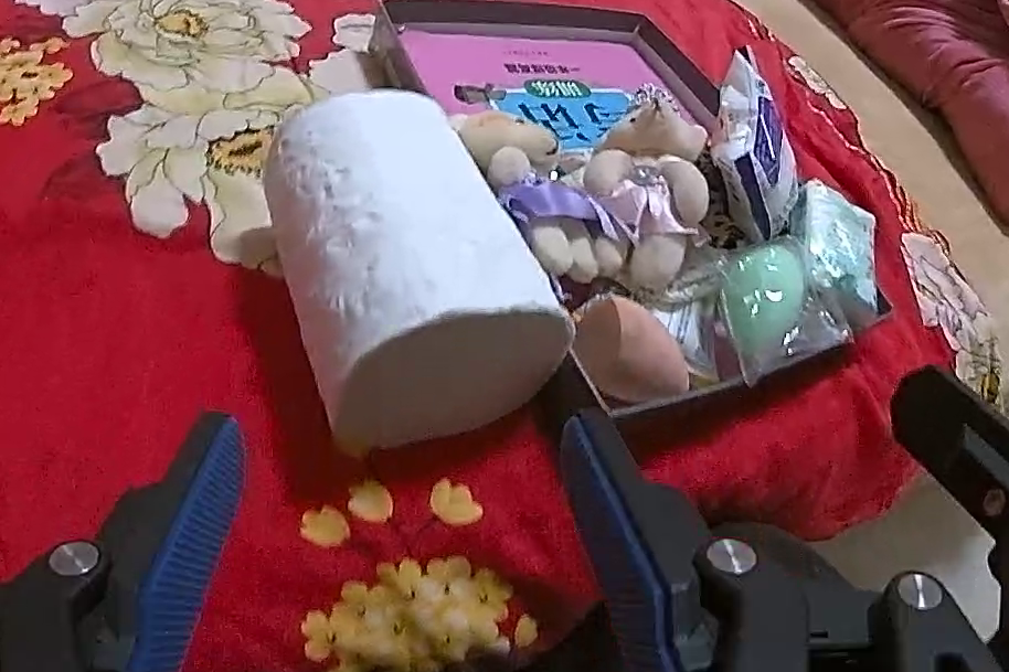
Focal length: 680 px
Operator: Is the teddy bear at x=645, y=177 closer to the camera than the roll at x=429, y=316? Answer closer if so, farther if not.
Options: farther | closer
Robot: farther
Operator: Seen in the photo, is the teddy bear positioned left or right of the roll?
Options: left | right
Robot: right
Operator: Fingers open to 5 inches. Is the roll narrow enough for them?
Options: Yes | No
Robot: Yes
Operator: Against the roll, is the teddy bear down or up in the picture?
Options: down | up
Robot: up
